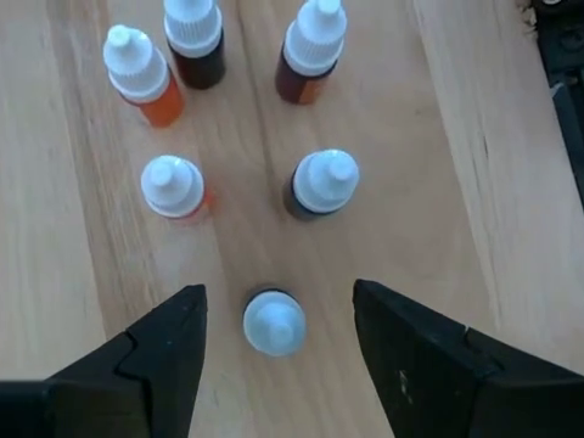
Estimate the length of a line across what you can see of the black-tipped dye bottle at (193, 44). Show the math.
Real size ≈ 1.6 cm
Opposite edges: (169, 46), (222, 42)
Size in the image = √((222 - 169)² + (46 - 42)²) = 53 px
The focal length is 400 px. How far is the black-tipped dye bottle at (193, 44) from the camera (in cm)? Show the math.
Depth = focal length × real size / size in the image = 400 × 1.6 / 53 = 12.1 cm
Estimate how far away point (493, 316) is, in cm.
13.8
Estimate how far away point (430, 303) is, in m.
0.138
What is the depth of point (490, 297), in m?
0.139
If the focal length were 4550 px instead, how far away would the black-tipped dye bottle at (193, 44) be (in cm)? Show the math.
Depth = focal length × real size / size in the image = 4550 × 1.6 / 53 = 137.4 cm
